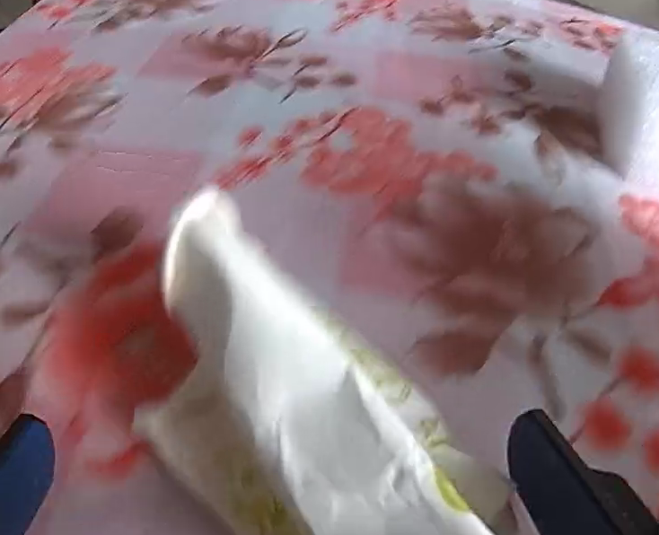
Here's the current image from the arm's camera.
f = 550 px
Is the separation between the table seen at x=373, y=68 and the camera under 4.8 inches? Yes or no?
No.
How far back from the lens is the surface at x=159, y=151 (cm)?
20.7 centimeters.
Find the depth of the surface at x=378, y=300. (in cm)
16.5 centimeters.
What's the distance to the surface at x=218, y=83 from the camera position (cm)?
24.4 centimeters.
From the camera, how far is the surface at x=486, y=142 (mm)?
226 millimeters.
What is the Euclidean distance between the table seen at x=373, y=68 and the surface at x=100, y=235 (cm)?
15.7 centimeters.
